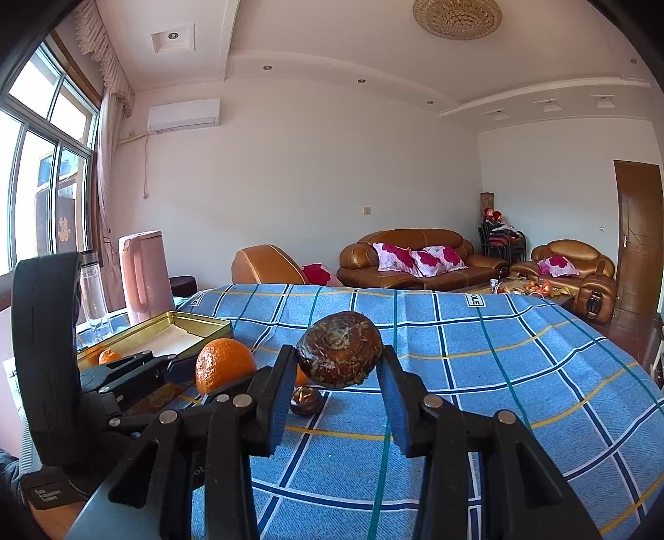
How far does the spot at pixel [296, 289] lie from the point of view of this shot (m)? Roughly is fine. Leave out the unit. 0.5
Camera distance of the spot at pixel [534, 384] (m)? Roughly is fine. Leave out the unit. 0.2
Which sits in front relative to the camera, the spot at pixel [261, 94] or the spot at pixel [245, 321]? spot at pixel [245, 321]
For this image, determine the depth of the spot at pixel [235, 92]. Use m. Roughly is fine. Leave out the unit. 2.1
Estimate the camera's range to the spot at pixel [476, 88]. Use m. Roughly is fine. Leave out the unit. 2.3
If I'm looking through this camera, how far away is the spot at pixel [184, 217] (m)? Roughly is fine. Leave out the unit. 2.2
Taking depth into account, what's the distance between the spot at pixel [476, 88] and the spot at pixel [296, 289] (m)? Roughly is fine. Leave out the unit. 3.8
